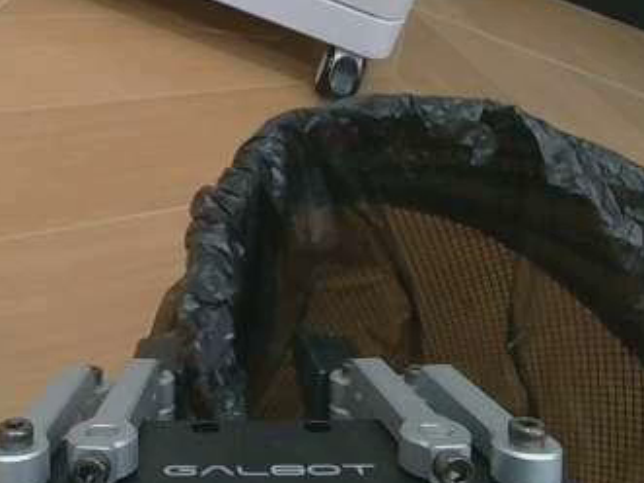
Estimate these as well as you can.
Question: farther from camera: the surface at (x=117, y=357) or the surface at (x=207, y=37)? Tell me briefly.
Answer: The surface at (x=207, y=37) sits farther back.

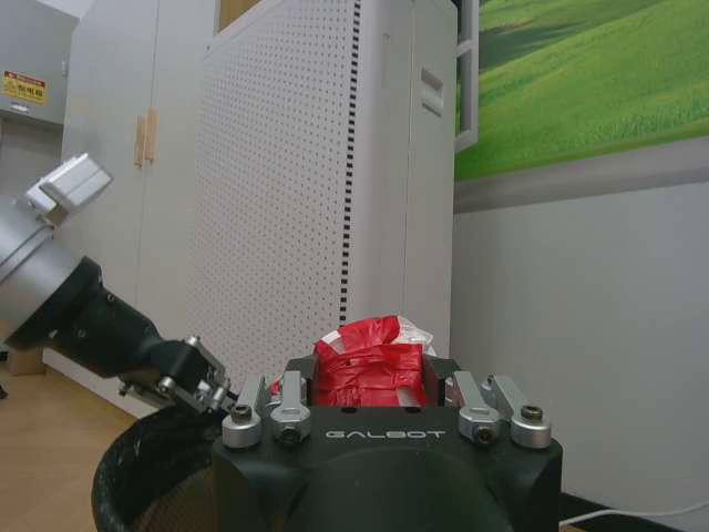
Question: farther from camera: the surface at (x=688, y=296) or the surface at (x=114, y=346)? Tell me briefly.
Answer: The surface at (x=688, y=296) sits farther back.

